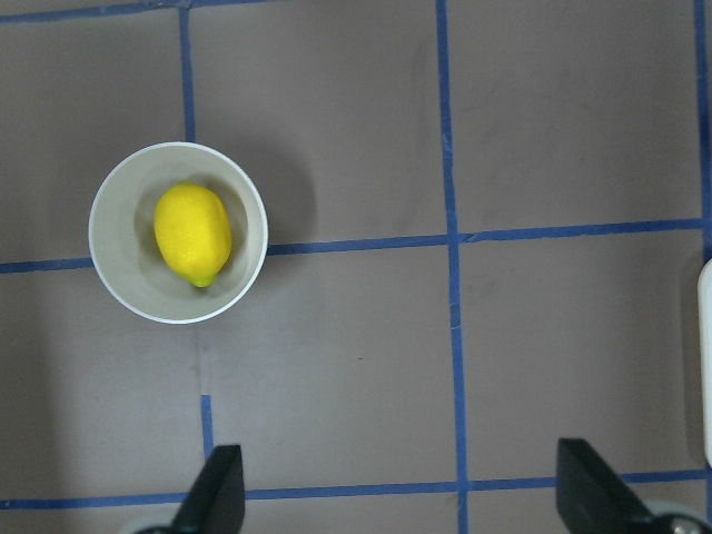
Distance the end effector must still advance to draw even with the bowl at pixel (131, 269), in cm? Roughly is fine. ~31cm.
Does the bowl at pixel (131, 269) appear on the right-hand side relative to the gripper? No.
